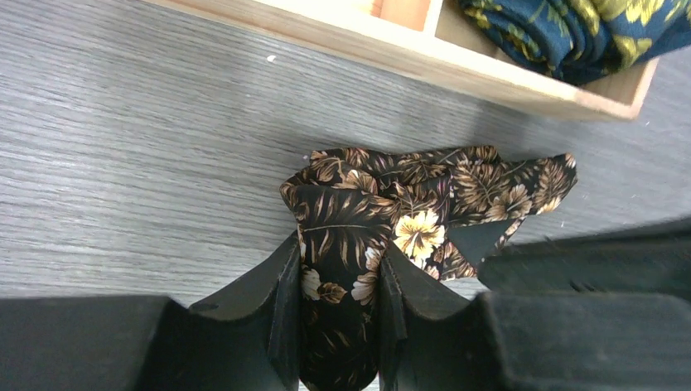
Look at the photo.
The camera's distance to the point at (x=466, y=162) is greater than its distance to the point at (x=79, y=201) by 3.9 centimetres.
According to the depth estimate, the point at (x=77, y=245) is 14.8 centimetres from the camera.
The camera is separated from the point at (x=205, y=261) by 16.6 centimetres.
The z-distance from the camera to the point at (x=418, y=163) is 17.4 centimetres.
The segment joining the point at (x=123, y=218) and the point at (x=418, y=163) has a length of 13.4 centimetres.
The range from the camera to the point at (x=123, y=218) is 15.1 centimetres.
